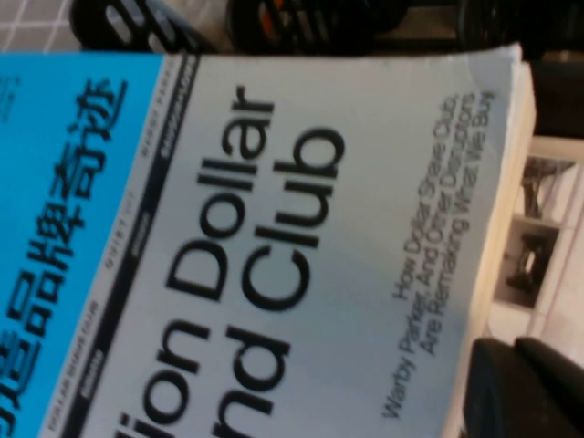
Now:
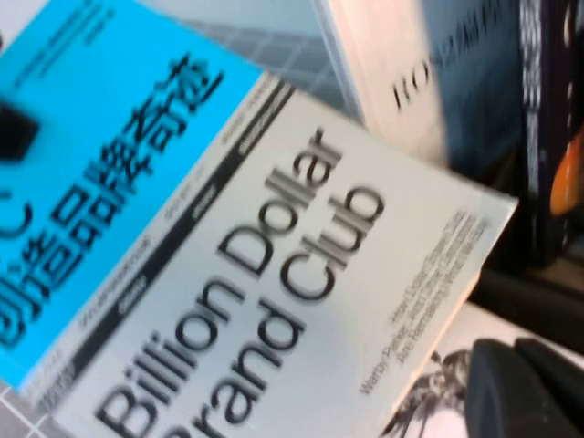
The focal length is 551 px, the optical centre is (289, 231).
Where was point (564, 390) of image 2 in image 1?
on the gripper
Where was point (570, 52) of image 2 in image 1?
out of view
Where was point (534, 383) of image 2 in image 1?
on the gripper
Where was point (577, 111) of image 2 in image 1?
out of view
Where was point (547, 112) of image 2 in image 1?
out of view
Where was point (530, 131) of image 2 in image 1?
out of view
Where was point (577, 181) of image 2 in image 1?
out of view
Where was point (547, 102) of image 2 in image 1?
out of view
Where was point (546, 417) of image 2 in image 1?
on the gripper
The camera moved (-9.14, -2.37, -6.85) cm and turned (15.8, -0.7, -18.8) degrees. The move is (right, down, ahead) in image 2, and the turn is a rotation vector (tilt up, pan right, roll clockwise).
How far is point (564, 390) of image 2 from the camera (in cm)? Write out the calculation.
Same point in image 1: it moves with the camera, so can't triangulate
Depth by eye: about 9.3 cm
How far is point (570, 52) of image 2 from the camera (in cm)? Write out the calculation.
Same point in image 1: out of view, so can't triangulate
Depth by eye: about 25.5 cm
